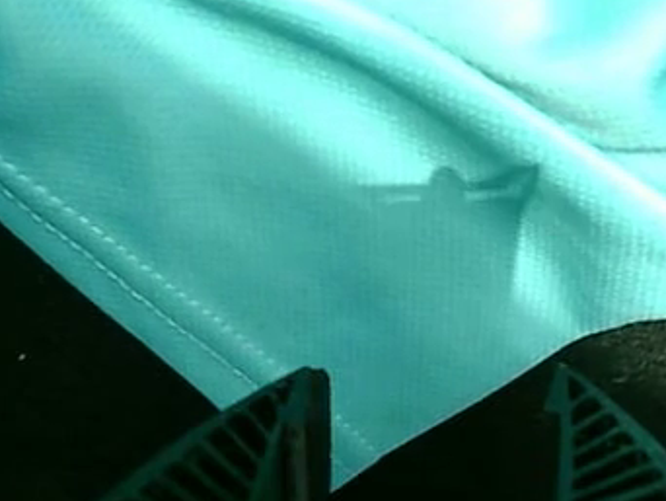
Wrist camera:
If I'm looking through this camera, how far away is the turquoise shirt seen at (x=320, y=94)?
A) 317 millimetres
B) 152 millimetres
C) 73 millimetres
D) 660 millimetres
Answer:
B) 152 millimetres
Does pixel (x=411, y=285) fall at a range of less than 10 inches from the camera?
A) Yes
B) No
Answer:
A) Yes
